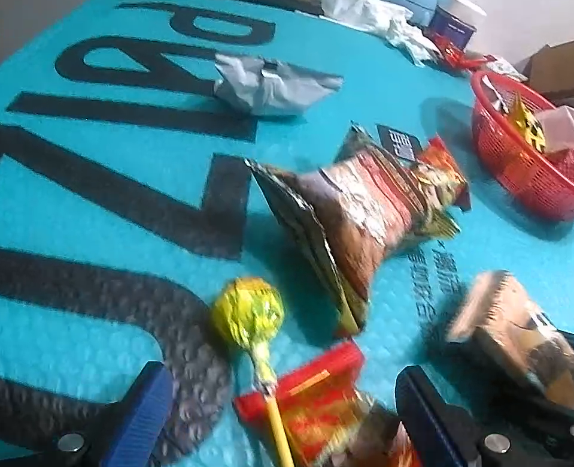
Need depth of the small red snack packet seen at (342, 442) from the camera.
Seen from the camera, the small red snack packet seen at (342, 442) lies at a depth of 11.6 centimeters.
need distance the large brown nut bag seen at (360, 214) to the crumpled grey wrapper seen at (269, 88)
Measured point to point, the large brown nut bag seen at (360, 214) and the crumpled grey wrapper seen at (269, 88) are 11.5 centimeters apart.
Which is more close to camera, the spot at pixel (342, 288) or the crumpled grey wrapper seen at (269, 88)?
Checking the spot at pixel (342, 288) against the crumpled grey wrapper seen at (269, 88), the one with less depth is the spot at pixel (342, 288).
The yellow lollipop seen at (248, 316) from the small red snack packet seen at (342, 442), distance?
Taking depth into account, the yellow lollipop seen at (248, 316) and the small red snack packet seen at (342, 442) are 5.8 centimeters apart.
